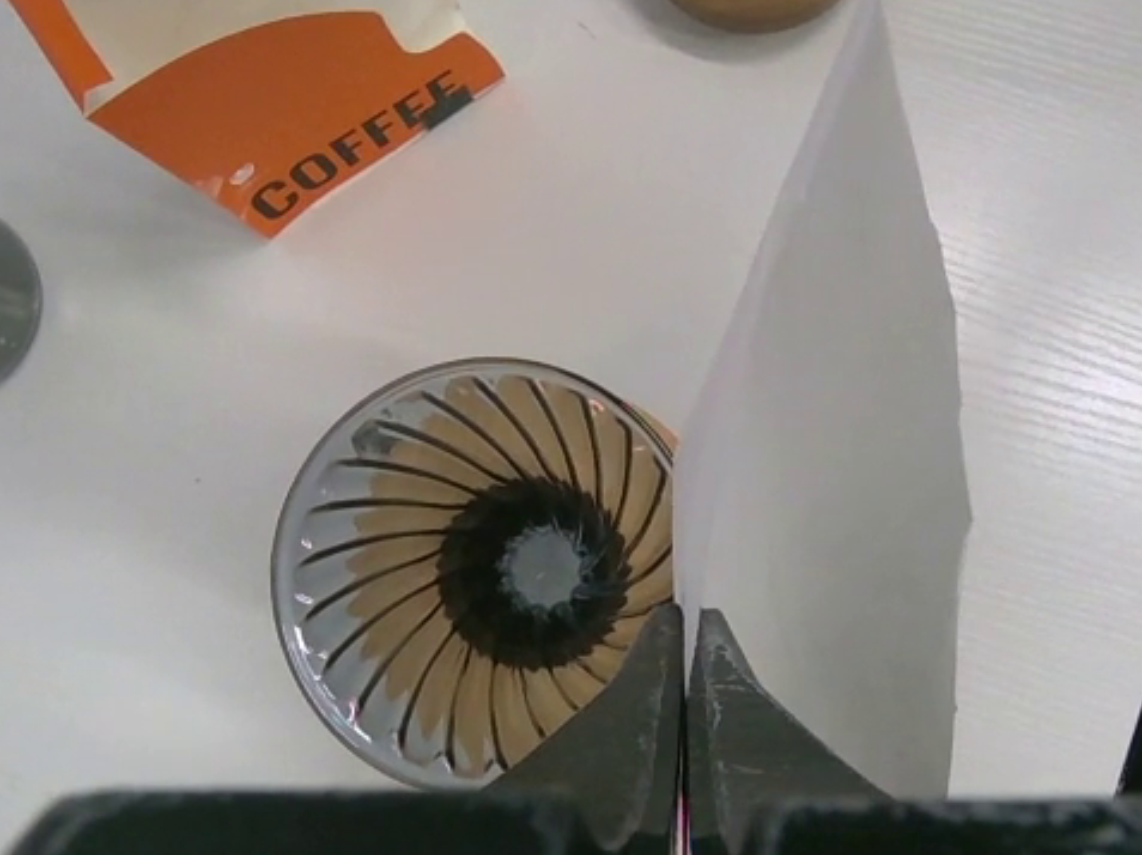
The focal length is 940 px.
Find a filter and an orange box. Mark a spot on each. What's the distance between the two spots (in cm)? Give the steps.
Filter: pixel (475, 542), depth ≈ 29.1 cm
Orange box: pixel (266, 61), depth ≈ 30.7 cm
Difference in the image plane ≈ 17.5 cm
Depth difference = 30.7 − 29.1 = 1.6 cm
Straight-line distance = √(difference in the image plane² + depth difference²) = √(17.5² + 1.6²) = 17.6 cm
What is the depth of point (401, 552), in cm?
27.2
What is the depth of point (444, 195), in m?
0.40
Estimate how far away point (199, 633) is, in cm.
39.6
